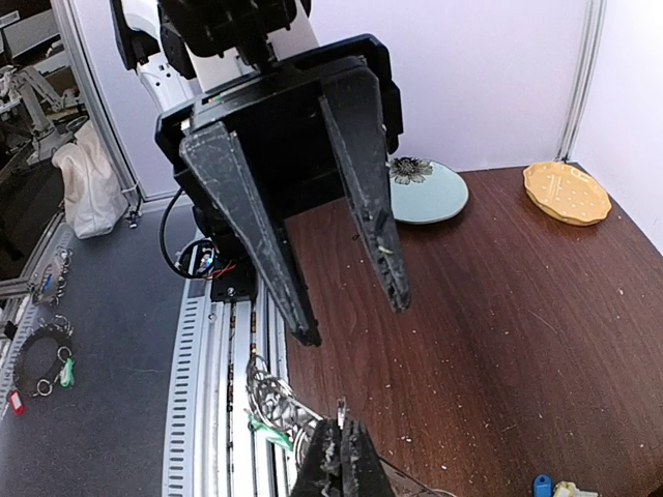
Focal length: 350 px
The spot at pixel column 373, row 216 and the spot at pixel column 159, row 56: which of them is farther from the lens?
Answer:
the spot at pixel column 159, row 56
Depth reading at the spot at pixel column 60, row 364?
Answer:
40.6 cm
How far are the spot at pixel column 60, row 364 and the spot at pixel column 159, row 56 from each other?
Answer:
47.3 cm
